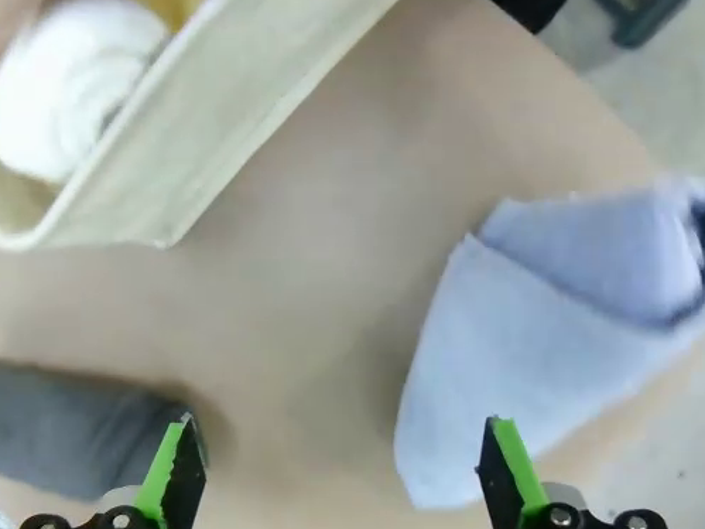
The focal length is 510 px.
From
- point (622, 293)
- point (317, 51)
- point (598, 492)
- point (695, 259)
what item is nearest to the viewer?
point (695, 259)

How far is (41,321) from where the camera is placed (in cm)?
34.8

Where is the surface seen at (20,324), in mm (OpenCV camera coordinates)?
(-266, 45, 351)

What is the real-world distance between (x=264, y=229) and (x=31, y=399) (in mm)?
198

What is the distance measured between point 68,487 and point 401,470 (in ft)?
0.72

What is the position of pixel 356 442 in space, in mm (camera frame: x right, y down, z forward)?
(3, 118, 330)

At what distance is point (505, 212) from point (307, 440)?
19.6 cm

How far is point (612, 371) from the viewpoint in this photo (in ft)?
0.48

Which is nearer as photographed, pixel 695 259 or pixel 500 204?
pixel 695 259

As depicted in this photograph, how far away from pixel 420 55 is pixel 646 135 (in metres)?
1.09

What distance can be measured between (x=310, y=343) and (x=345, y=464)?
0.09 m

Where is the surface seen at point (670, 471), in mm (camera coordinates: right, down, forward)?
(912, 570, 1180)

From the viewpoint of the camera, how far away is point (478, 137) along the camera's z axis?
306 millimetres

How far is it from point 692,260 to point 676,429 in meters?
1.39

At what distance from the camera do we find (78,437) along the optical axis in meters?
0.28

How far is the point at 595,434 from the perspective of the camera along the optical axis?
1.028 ft

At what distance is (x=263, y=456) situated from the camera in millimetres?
338

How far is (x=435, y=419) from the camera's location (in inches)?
10.27

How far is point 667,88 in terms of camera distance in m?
1.10

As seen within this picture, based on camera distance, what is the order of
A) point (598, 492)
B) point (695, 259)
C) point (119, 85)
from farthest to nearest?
point (598, 492) > point (119, 85) > point (695, 259)

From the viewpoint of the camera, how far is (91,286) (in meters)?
0.34

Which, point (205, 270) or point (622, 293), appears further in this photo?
point (205, 270)

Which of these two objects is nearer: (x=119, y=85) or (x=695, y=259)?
(x=695, y=259)
